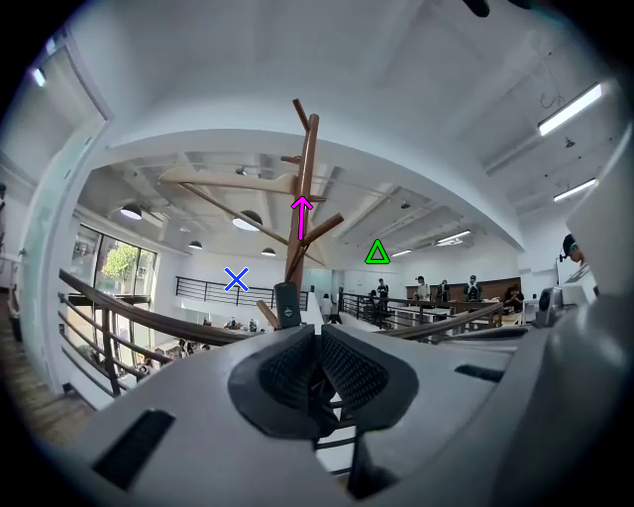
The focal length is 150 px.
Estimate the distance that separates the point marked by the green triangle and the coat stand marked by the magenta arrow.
Roughly 21.2 feet
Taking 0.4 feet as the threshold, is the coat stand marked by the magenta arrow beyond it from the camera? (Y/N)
Y
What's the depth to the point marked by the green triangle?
Roughly 20.4 feet
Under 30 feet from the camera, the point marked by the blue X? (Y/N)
Y
